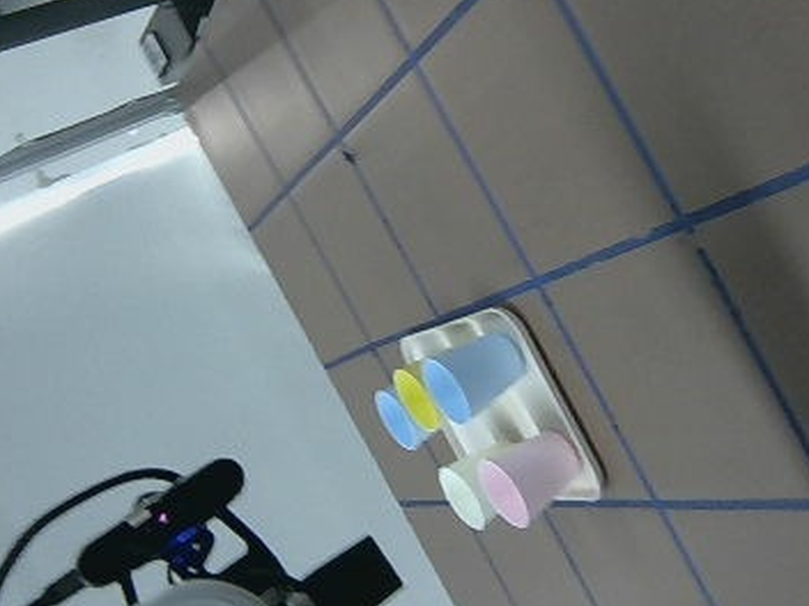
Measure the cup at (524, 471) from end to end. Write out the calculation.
Physical size ≈ 9.7 cm
Edges: (492, 504), (560, 436)
Size in the image = sqrt((560 - 492)^2 + (504 - 436)^2) = 96 px
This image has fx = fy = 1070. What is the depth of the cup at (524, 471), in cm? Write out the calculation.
Depth = focal length * physical size / size in the image = 1070 * 9.7 / 96 = 108.1 cm
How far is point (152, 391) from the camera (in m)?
2.361
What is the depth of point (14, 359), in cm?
227.5
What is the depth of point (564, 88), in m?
0.833
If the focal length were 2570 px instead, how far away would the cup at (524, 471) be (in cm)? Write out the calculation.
Depth = focal length * physical size / size in the image = 2570 * 9.7 / 96 = 259.7 cm
